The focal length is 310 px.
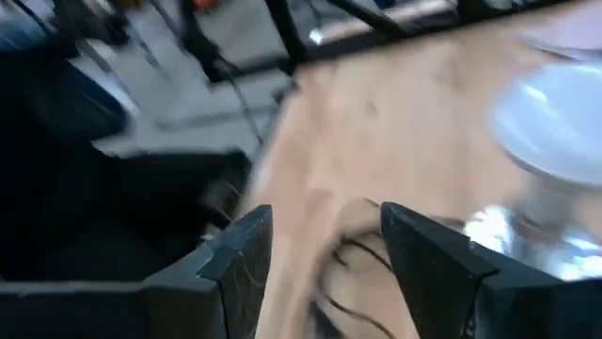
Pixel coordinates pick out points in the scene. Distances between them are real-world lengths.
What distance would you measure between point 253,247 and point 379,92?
20.38 inches

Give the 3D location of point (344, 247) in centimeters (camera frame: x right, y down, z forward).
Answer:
(5.0, 8.9, 35.7)

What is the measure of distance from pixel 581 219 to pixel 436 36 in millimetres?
455

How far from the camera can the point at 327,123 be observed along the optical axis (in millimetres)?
545

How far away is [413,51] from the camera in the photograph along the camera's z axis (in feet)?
2.013

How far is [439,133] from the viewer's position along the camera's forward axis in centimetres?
42.7

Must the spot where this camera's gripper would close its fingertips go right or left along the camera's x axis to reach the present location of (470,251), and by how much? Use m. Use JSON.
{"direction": "right", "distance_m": 0.028}

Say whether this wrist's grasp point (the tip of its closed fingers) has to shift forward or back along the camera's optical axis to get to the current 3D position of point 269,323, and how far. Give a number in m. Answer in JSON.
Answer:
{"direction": "forward", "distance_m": 0.209}

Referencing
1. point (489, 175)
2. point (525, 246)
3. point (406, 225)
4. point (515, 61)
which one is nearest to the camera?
point (406, 225)

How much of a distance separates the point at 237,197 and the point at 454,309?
1.394 feet

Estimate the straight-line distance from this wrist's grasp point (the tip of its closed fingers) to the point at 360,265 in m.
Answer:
0.247

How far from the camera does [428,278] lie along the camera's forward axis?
78 mm

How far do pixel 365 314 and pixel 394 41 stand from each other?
0.567 metres

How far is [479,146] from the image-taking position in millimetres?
386

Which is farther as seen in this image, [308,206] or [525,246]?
[308,206]

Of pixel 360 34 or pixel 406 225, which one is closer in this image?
pixel 406 225

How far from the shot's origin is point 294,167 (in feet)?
1.625

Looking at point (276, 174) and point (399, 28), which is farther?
point (399, 28)

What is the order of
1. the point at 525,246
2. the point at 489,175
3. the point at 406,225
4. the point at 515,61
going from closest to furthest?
the point at 406,225 → the point at 525,246 → the point at 489,175 → the point at 515,61

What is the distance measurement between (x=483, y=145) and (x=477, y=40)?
0.937 ft

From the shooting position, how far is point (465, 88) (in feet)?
1.542

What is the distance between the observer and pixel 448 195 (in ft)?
1.165

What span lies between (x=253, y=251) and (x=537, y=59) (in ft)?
1.819

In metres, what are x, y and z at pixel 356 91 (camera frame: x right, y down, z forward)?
(0.103, -0.149, 0.583)

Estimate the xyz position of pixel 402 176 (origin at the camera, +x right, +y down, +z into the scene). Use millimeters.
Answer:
(131, 8, 400)

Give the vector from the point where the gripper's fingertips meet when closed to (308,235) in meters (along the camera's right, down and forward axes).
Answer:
(-0.001, 0.064, 0.280)

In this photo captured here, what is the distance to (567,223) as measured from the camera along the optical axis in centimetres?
28.0
